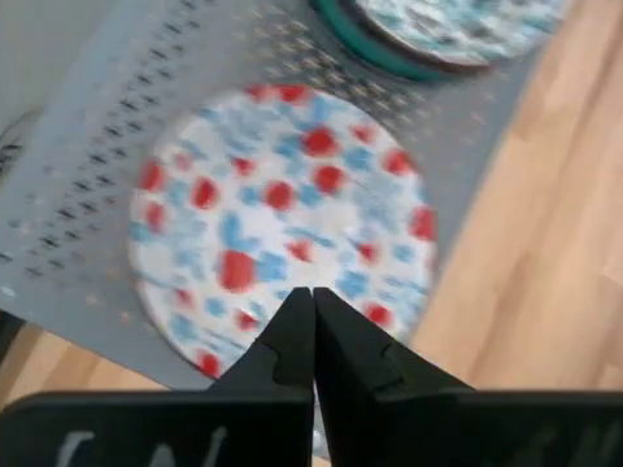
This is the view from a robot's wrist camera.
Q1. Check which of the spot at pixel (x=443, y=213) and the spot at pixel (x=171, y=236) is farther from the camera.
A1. Looks like the spot at pixel (x=443, y=213).

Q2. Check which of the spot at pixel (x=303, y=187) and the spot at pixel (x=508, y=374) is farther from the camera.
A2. Looks like the spot at pixel (x=508, y=374).

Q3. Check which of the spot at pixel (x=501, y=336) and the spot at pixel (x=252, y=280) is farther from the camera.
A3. Looks like the spot at pixel (x=501, y=336).

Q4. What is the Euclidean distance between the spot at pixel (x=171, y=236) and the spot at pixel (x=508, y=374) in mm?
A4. Straight line: 390 mm.

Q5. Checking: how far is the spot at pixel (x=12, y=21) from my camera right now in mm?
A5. Looks like 1058 mm.

